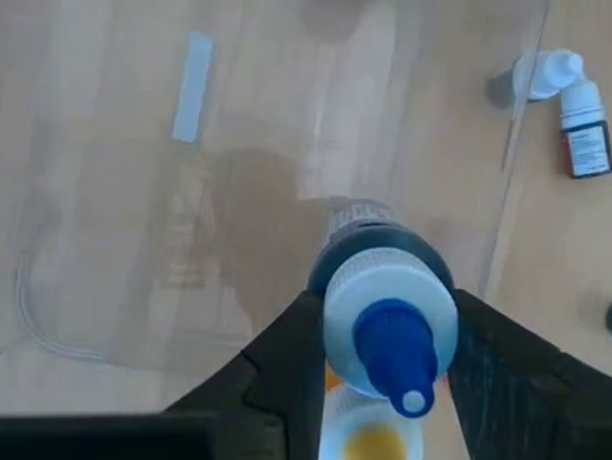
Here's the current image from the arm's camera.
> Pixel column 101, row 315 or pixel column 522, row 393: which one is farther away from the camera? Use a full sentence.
Between pixel column 101, row 315 and pixel column 522, row 393, the greater distance from the camera belongs to pixel column 101, row 315.
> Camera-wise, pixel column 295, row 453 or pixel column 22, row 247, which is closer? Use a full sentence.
Of pixel column 22, row 247 and pixel column 295, row 453, the one nearer the lens is pixel column 295, row 453.
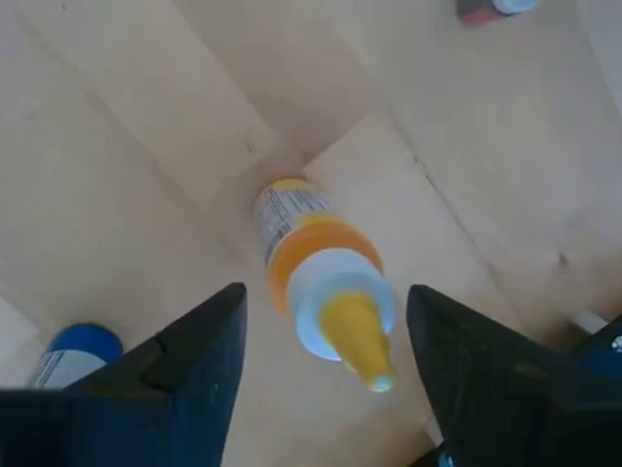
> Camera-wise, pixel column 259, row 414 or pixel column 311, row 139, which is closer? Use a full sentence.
Of pixel column 311, row 139 and pixel column 259, row 414, the one nearer the lens is pixel column 311, row 139.
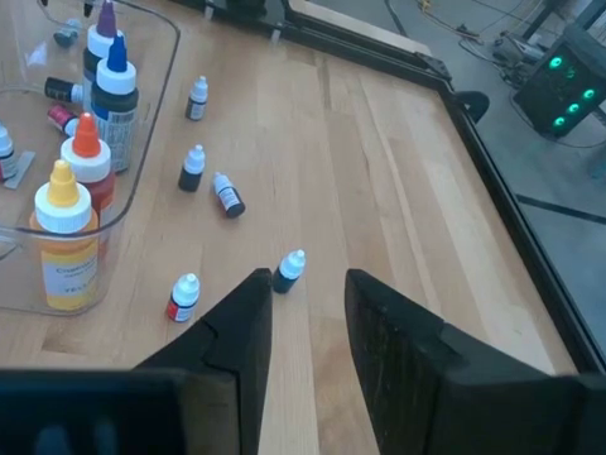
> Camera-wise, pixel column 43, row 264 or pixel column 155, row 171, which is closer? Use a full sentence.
Of pixel column 155, row 171 and pixel column 43, row 264, the one nearer the lens is pixel column 43, row 264.
